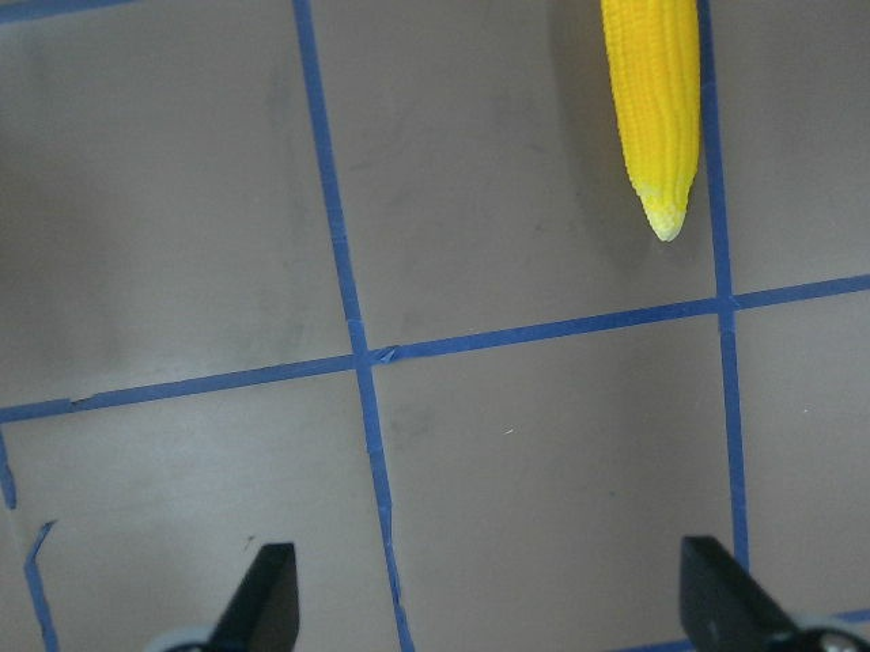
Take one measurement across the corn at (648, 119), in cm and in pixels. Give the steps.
True span ≈ 4.5 cm
Endpoints: (617, 122), (700, 115)
Apparent span = sqrt((700 - 617)^2 + (122 - 115)^2) = 83 px
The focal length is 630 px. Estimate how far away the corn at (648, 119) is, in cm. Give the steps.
Distance = focal length * true span / apparent span = 630 * 4.5 / 83 = 34.2 cm
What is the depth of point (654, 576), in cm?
44.0
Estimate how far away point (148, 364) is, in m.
0.41
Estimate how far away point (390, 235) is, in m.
0.40
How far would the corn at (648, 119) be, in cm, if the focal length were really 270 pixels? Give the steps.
Distance = focal length * true span / apparent span = 270 * 4.5 / 83 = 14.6 cm
